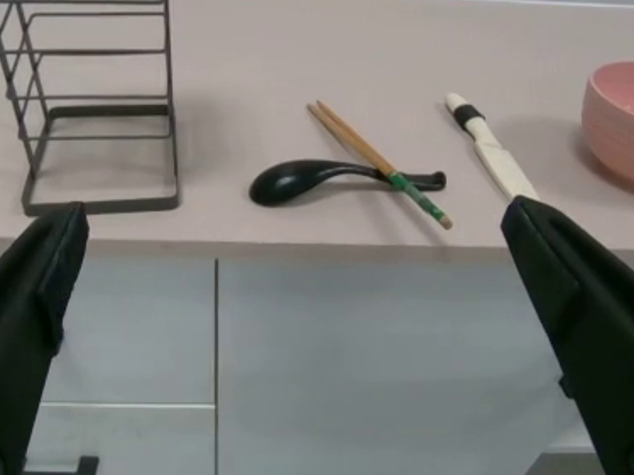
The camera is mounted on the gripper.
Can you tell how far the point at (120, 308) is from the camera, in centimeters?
44.5 centimeters.

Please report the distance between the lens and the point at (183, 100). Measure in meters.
0.550 meters.

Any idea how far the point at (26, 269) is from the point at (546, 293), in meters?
0.104 meters.

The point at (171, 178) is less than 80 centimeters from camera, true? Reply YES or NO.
YES.

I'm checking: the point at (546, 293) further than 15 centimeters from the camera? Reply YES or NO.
NO.

